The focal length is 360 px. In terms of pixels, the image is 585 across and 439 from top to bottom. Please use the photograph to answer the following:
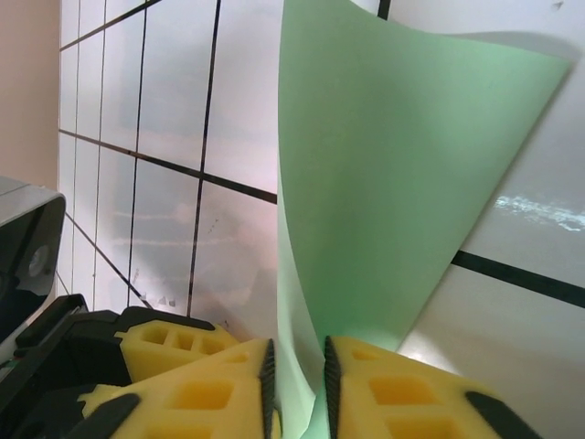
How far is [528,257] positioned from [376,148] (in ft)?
0.150

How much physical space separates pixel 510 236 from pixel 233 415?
0.070 meters

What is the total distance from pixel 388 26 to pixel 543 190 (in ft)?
0.192

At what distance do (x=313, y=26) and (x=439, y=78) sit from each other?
44 mm

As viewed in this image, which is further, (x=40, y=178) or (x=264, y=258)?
(x=40, y=178)

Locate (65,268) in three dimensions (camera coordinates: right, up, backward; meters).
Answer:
(-0.298, -0.059, -0.471)

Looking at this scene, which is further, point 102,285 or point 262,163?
point 102,285

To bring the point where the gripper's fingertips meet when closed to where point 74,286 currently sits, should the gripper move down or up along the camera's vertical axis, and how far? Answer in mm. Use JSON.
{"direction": "down", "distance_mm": 42}

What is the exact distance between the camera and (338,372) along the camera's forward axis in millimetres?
70

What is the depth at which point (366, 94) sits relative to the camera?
0.332ft

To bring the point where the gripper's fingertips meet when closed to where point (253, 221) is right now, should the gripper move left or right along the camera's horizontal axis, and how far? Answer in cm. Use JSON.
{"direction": "left", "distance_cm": 1.9}

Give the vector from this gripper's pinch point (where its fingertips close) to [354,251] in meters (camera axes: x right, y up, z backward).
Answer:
(0.016, 0.026, -0.014)

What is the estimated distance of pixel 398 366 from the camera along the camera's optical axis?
0.072 m

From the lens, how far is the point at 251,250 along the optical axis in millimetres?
157

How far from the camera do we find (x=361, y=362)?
7.4 cm

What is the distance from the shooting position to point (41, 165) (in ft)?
1.813

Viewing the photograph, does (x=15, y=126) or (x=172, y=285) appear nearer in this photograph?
(x=172, y=285)

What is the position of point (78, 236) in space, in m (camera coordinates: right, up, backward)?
(-0.245, -0.015, -0.410)

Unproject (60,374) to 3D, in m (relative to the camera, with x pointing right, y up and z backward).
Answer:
(-0.083, -0.054, -0.129)

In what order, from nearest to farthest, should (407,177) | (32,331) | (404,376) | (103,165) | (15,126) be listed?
(404,376) → (407,177) → (32,331) → (103,165) → (15,126)

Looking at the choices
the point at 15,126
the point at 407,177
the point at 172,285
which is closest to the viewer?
the point at 407,177

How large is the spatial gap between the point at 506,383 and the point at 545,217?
0.039 m

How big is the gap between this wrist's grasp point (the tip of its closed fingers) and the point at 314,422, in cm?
3.6

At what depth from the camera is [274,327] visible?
147mm

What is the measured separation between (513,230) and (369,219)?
0.036 m

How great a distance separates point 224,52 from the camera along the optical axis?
0.169m

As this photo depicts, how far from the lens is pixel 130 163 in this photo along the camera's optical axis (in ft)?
0.891
